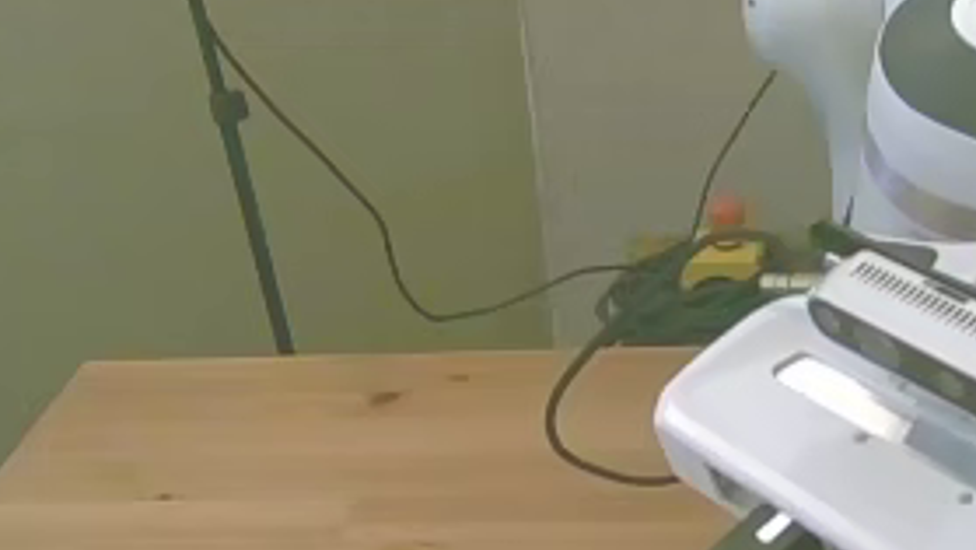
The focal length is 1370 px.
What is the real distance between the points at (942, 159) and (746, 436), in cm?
12.1
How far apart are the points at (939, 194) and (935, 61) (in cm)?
4.9
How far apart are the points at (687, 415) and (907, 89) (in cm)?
13.7
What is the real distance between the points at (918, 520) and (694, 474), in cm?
10.1
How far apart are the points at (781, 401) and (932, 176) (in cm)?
9.9
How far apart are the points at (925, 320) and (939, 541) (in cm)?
8.1
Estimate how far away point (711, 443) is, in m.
0.472
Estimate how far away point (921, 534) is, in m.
0.422
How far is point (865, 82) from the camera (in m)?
0.500
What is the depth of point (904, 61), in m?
0.481
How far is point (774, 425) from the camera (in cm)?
46.8
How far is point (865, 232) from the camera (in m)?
0.550
